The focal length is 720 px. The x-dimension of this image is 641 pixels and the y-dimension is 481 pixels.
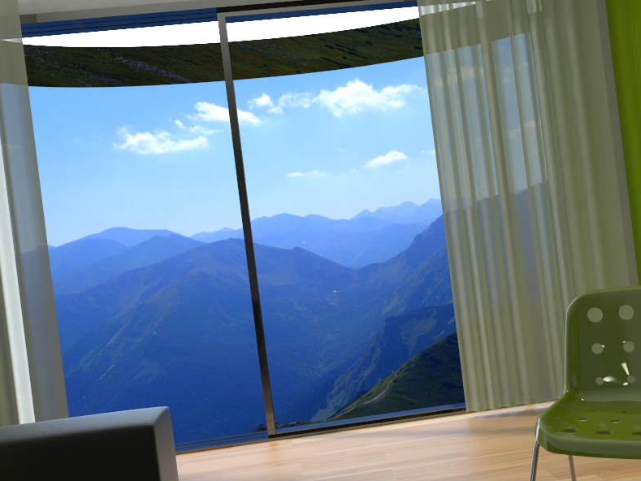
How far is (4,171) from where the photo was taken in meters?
3.89

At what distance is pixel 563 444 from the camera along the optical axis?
1.84 meters

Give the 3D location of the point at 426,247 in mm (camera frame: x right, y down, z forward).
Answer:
(1492, 98, 10117)

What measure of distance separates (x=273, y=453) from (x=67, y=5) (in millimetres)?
2664

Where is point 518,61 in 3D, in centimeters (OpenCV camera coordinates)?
(112, -101, 406)

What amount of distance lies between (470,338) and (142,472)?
2.58 m

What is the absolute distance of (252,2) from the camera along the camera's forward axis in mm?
4089

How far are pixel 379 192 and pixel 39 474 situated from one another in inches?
346

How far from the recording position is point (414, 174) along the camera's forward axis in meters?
10.2

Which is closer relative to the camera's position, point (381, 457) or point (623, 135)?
point (381, 457)

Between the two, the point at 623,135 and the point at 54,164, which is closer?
the point at 623,135

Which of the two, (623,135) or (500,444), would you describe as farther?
(623,135)

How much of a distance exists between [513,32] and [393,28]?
6.50 m

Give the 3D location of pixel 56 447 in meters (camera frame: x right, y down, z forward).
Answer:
(-0.61, 0.48, 1.68)

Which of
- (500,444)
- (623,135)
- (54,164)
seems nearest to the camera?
(500,444)

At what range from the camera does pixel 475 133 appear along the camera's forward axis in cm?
401

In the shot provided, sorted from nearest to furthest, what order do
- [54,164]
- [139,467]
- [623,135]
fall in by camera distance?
[139,467], [623,135], [54,164]

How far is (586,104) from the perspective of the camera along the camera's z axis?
4032mm

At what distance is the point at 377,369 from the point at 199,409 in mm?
2546

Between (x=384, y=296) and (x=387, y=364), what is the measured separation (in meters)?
0.96

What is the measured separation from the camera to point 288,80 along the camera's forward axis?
10347 millimetres

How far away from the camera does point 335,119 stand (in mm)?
10325

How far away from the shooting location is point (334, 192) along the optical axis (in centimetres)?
1030
